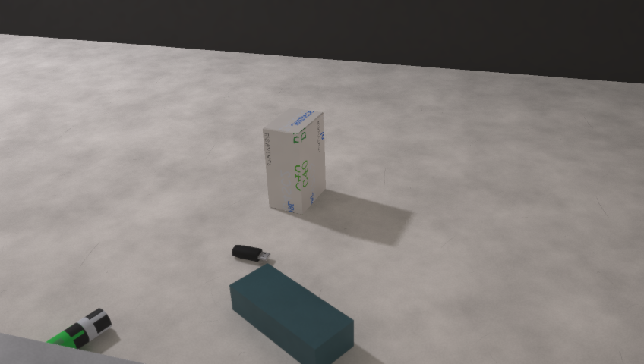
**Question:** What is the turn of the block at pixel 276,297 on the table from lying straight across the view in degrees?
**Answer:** 45°

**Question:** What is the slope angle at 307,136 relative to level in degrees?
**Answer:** 90°

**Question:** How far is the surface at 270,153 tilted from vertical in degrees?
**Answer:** 0°

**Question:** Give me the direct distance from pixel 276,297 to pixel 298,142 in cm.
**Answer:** 13.5 centimeters

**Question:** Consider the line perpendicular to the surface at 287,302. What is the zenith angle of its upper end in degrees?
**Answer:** 0°

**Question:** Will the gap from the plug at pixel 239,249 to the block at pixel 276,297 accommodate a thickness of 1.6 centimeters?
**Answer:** yes

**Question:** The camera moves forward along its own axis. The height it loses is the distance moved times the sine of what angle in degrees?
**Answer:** 29°

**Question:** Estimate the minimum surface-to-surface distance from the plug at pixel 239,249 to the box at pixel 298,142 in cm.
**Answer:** 6.1 centimeters

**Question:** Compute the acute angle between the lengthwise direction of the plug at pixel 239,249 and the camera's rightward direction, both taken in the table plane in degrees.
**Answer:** 19°

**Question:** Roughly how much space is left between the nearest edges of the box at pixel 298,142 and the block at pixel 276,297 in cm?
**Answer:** 9.3 centimeters

